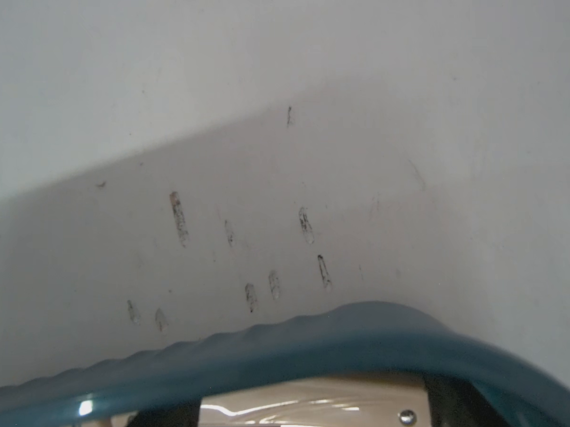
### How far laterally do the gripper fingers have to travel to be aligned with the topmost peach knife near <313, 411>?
right: 4 millimetres

